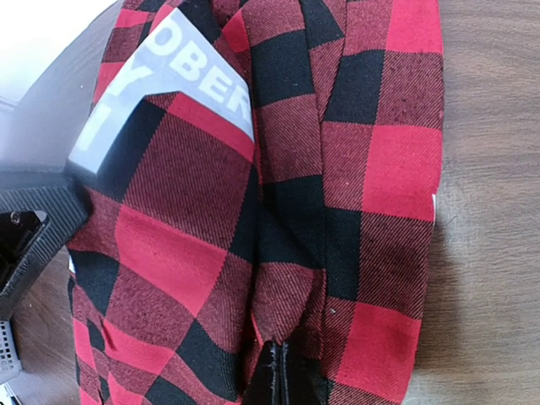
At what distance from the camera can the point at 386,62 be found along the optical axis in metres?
0.112

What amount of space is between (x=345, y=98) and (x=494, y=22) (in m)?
0.098

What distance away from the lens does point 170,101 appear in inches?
3.66

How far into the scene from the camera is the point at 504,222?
92mm

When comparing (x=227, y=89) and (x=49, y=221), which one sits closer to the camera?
(x=49, y=221)

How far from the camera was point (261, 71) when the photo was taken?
0.444 feet

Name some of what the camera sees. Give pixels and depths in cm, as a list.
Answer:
- white printed label (181,71): 9.6 cm

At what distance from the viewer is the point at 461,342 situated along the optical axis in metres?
0.093

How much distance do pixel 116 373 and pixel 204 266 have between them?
0.115 meters

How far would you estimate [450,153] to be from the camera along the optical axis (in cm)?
10.6

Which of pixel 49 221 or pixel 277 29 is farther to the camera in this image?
pixel 277 29

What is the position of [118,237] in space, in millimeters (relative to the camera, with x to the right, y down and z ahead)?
(-54, 13, 89)

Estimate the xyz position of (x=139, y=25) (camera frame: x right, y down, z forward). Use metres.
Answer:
(-0.115, -0.150, 0.195)

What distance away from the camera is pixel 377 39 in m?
0.115

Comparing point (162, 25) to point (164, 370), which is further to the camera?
point (164, 370)

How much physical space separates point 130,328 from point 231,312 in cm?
5.3

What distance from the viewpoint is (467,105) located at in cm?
10.4

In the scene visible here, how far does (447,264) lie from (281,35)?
0.134m
